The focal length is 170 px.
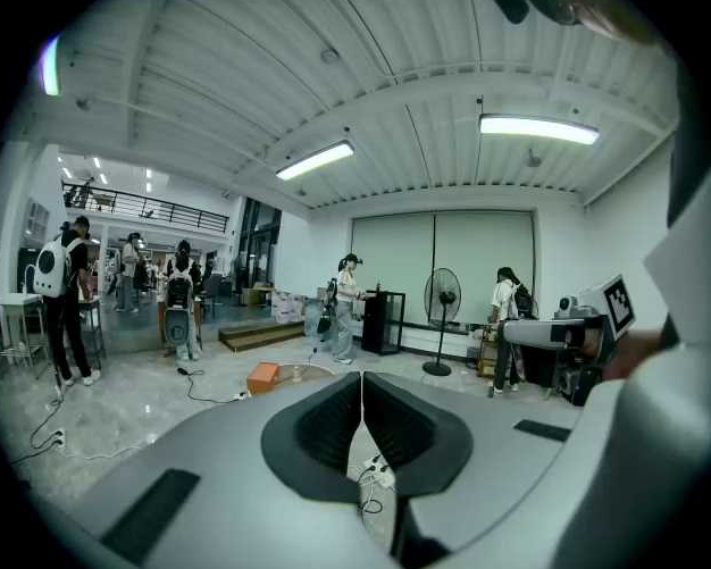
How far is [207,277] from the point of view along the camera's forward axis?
319.8 cm

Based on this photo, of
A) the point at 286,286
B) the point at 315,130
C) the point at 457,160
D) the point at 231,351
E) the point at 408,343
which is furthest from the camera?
the point at 286,286

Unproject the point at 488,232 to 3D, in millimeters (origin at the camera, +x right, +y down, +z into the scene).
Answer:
(2265, -899, 2422)

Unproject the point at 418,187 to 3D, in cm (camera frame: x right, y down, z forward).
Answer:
(111.1, -172.1, 271.9)

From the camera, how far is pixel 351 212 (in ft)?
11.538

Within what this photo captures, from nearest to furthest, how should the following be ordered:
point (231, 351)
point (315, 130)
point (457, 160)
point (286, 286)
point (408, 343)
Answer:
1. point (315, 130)
2. point (457, 160)
3. point (231, 351)
4. point (408, 343)
5. point (286, 286)

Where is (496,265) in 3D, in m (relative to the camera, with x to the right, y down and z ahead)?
(2.340, -0.327, 2.361)

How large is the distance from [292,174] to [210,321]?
281.5 cm

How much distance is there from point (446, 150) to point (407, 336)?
9.426ft

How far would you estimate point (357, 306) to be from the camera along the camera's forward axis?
3608mm

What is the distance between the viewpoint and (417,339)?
2.772m

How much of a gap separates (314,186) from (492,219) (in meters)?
3.277

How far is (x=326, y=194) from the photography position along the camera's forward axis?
3.286 m

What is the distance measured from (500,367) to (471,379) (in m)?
0.487

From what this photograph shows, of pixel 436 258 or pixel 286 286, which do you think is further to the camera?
pixel 286 286

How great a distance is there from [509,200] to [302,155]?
326.9 cm

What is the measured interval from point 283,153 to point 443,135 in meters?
2.115

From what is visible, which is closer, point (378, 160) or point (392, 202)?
point (378, 160)

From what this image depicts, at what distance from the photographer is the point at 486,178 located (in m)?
2.035

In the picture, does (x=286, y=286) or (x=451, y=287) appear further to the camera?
(x=286, y=286)

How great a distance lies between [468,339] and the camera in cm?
239.6

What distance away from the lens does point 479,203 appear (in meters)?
2.305

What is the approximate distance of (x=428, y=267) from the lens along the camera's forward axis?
2.912 metres
